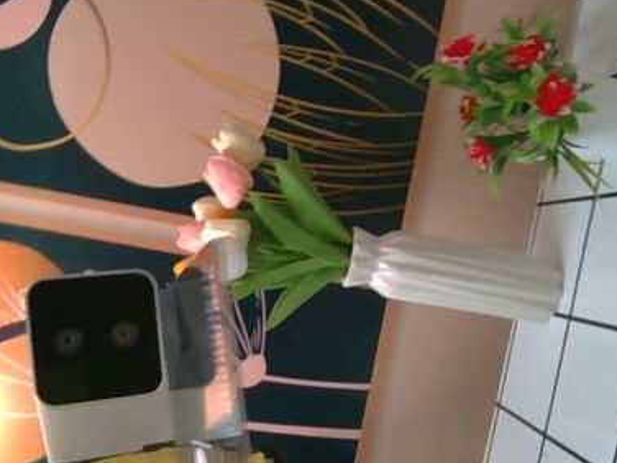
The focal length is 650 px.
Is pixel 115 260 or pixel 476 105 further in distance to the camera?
pixel 115 260

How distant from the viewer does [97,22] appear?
27.63 inches

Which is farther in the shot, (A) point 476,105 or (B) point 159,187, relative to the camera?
(B) point 159,187

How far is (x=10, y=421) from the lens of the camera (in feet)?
2.19

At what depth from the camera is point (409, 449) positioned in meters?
0.72

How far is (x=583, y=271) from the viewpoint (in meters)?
0.55

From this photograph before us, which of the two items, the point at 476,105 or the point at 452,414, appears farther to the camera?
the point at 452,414

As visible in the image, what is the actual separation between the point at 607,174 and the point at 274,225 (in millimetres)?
268

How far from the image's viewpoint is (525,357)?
613 mm

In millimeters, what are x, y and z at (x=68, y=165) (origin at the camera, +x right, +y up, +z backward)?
(-263, 73, -695)

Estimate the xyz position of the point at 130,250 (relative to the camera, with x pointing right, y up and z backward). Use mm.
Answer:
(-196, -21, -698)

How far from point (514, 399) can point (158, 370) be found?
1.605 feet

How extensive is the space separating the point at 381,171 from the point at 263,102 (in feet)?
0.49

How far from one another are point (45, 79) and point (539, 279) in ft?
1.77

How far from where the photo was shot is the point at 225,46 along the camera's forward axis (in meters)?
0.71

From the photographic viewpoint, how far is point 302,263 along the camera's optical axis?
21.53 inches

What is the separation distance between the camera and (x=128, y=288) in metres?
0.21

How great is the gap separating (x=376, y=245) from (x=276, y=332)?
19.9 cm

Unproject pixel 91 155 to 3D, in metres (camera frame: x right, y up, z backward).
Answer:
(-0.238, 0.083, -0.698)

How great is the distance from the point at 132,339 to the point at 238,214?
1.153 feet

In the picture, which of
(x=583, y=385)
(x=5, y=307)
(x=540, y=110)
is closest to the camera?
(x=540, y=110)

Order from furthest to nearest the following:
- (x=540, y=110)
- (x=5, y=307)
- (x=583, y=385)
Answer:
(x=5, y=307), (x=583, y=385), (x=540, y=110)

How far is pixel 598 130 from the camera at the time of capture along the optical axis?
0.49 meters
